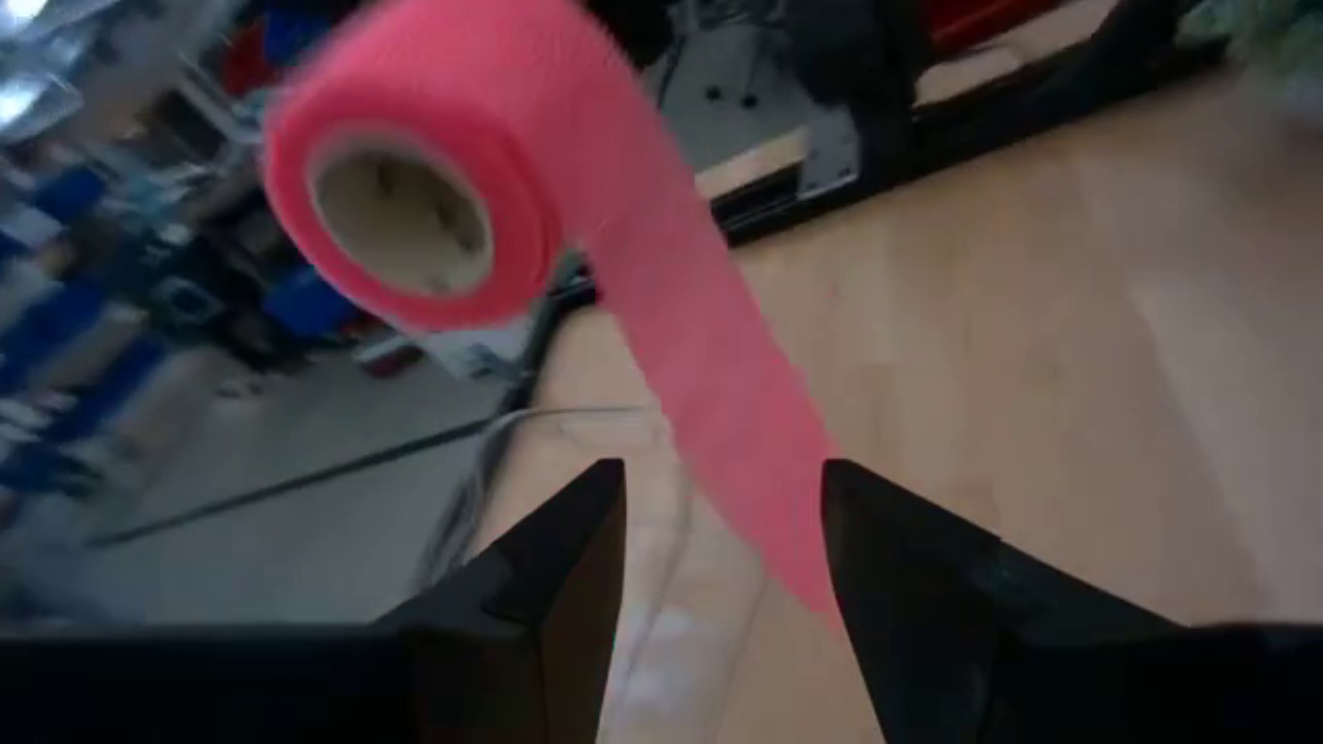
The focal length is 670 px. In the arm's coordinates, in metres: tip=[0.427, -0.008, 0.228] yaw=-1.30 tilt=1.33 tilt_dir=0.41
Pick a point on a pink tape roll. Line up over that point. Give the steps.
Pink tape roll: pixel (484, 85)
Where the gripper would land: below the image
Error right in the image ≈ -0.003 m
Error up in the image ≈ 0.023 m
Image right, in the arm's axes = (cos(yaw), sin(yaw)) = (cos(-1.30), sin(-1.30)) = (0.267, -0.964)
Image up, in the arm's axes = (-sin(yaw), cos(yaw)) = (0.964, 0.267)
Move = error right × image right + error up × image up = -0.003 × (0.267, -0.964) + 0.023 × (0.964, 0.267) = (0.021, 0.009) m
Target = tip + move = (0.427, -0.008) + (0.021, 0.009) = (0.448, 0.001) m
Distance to move = √(0.021² + 0.009²) = 0.023 m
Lined up already (within 0.02 m)? 0.023 ≥ 0.02, so no
